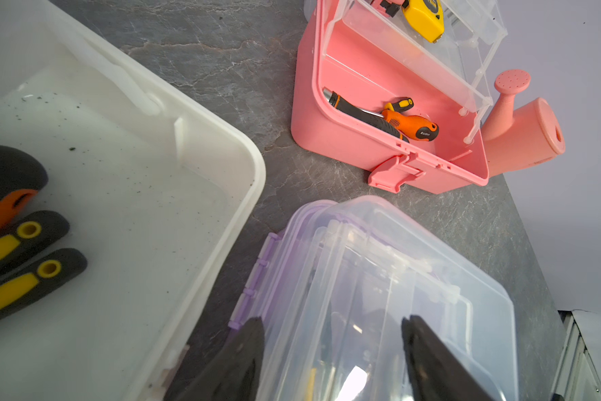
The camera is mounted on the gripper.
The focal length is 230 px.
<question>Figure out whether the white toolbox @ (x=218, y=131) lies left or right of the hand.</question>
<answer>left</answer>
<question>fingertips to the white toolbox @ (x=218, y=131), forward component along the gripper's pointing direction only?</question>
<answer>~73 millimeters</answer>
